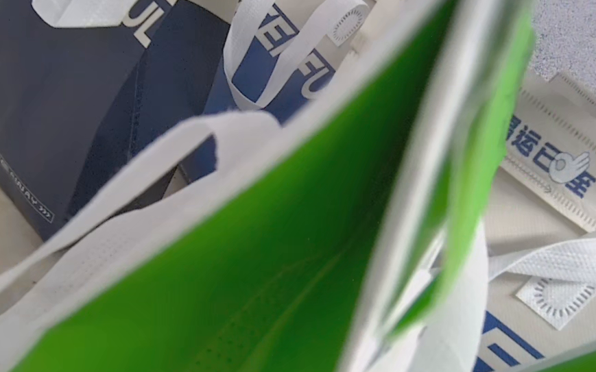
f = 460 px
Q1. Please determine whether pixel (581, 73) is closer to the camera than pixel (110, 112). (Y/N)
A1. N

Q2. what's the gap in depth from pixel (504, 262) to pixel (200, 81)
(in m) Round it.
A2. 0.09 metres

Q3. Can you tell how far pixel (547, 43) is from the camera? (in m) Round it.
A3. 0.78 metres

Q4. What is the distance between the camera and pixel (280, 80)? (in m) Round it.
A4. 0.37 metres

